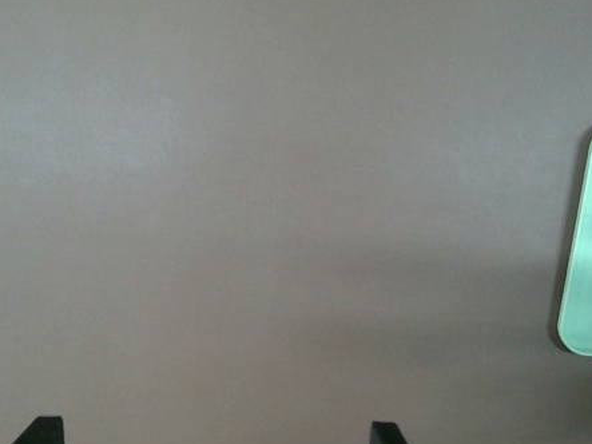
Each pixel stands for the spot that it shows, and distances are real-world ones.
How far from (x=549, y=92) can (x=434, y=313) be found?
272 mm

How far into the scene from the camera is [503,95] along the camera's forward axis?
0.596 metres

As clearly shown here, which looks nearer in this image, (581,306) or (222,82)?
(222,82)

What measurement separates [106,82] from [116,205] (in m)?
0.135

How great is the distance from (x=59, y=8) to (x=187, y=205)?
25.4 cm

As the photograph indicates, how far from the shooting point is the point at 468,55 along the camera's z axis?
0.591m

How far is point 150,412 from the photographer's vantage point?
1.911ft

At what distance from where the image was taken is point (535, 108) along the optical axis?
1.966 ft

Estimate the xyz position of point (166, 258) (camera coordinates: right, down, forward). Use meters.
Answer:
(-0.147, 0.042, 0.576)

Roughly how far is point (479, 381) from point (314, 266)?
0.772 feet

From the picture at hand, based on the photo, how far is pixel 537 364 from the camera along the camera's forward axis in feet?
2.015

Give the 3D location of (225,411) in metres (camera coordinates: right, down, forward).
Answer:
(-0.083, 0.221, 0.589)

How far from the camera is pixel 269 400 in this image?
1.942ft

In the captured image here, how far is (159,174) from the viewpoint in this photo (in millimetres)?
571

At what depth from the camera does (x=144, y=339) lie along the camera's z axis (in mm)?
578

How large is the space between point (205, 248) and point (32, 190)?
20.5 centimetres

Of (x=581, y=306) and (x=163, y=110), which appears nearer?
(x=163, y=110)

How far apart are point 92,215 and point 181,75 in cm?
18.4

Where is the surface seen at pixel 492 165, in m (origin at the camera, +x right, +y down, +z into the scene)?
(0.216, -0.062, 0.599)

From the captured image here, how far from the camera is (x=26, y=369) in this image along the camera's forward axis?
569 millimetres
